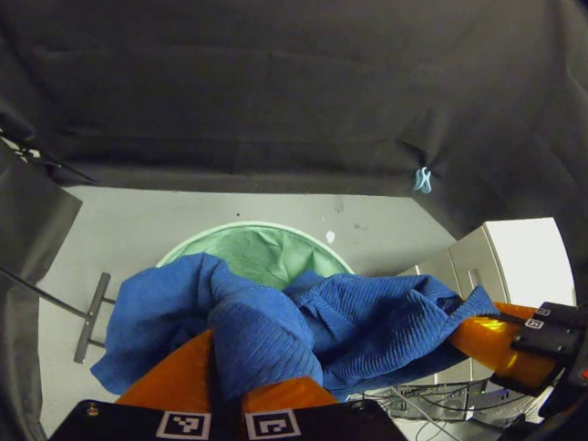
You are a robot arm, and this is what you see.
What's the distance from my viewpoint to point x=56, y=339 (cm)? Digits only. 56.5
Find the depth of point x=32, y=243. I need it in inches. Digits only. 24.8
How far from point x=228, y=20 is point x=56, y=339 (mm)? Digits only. 1043
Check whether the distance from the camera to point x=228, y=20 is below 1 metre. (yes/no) Yes.
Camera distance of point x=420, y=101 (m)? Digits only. 0.840
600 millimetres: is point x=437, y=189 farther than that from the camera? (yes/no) Yes.
